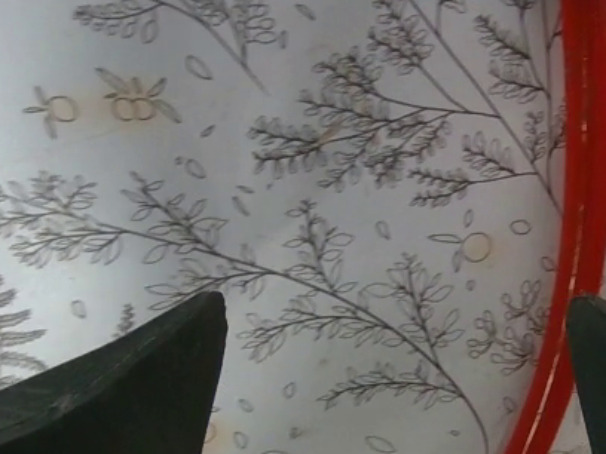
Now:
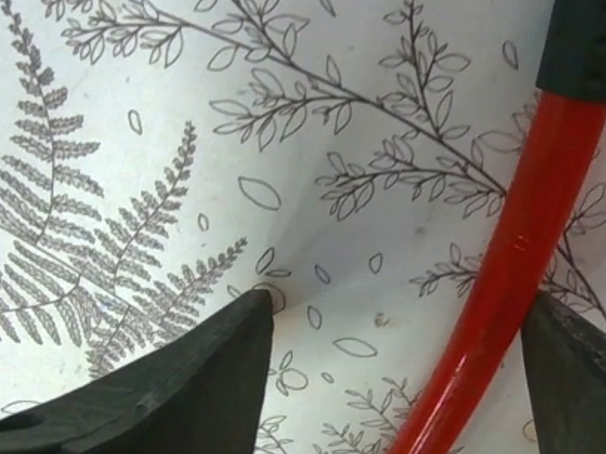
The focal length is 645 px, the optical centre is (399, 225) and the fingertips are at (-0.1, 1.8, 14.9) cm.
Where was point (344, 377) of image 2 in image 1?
out of view
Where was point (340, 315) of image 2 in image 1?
[262, 434]
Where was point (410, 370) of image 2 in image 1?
out of view
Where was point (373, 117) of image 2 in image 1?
[281, 284]
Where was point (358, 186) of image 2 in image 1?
[272, 335]
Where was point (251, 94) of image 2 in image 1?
[181, 277]
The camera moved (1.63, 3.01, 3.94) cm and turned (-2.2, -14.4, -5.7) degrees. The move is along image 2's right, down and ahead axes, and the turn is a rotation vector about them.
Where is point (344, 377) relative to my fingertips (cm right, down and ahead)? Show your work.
Match in image 1: out of view, so can't triangulate
Depth by eye ≈ 16.2 cm
Right of the camera = (x − centre x) × depth / focal length = (344 − 399) × 16.2 / 645 = -1.4 cm
Down from the camera = (y − centre y) × depth / focal length = (377 − 225) × 16.2 / 645 = 3.8 cm
From the fingertips = (right, down, depth) − fingertips = (-1.4, 3.8, 16.2) − (-0.1, 1.8, 14.9) = (-1.3, 2.0, 1.3) cm
Between the fingers? no
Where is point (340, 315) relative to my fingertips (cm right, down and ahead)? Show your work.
Match in image 1: (262, 434)
Lens distortion: small
Corrected for the turn = (262, 434) rotated by (2.2, 14.4, 5.7) degrees = (408, 396)
Shift in y = 396 − 315 = 81 px
Pixels from centre = 396 − 225 = 171 px
Depth = (focal length × move down − pixels from centre × move ahead) / shift = (645 × 3.01 − 171 × 3.94) / 81 = (1941.45 − 673.74) / 81 = 1267.71 / 81 = 15.7 cm
Right of the camera = (x − centre x) × depth / focal length = (340 − 399) × 15.7 / 645 = -1.4 cm
Down from the camera = (y − centre y) × depth / focal length = (315 − 225) × 15.7 / 645 = 2.2 cm
From the fingertips = (right, down, depth) − fingertips = (-1.4, 2.2, 15.7) − (-0.1, 1.8, 14.9) = (-1.3, 0.4, 0.8) cm
Between the fingers? yes
